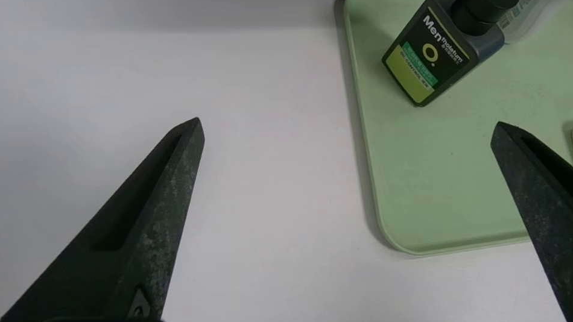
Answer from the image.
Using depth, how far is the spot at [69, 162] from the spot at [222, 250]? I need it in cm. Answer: 13.5 centimetres
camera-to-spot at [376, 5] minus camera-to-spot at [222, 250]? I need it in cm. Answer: 8.0 centimetres
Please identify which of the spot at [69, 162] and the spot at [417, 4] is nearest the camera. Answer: the spot at [69, 162]
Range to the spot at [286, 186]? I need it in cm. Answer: 32.6 centimetres
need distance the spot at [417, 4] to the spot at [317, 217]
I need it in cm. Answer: 25.2 centimetres
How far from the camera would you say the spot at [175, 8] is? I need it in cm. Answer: 35.5 centimetres
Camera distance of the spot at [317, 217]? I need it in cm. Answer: 32.2 centimetres
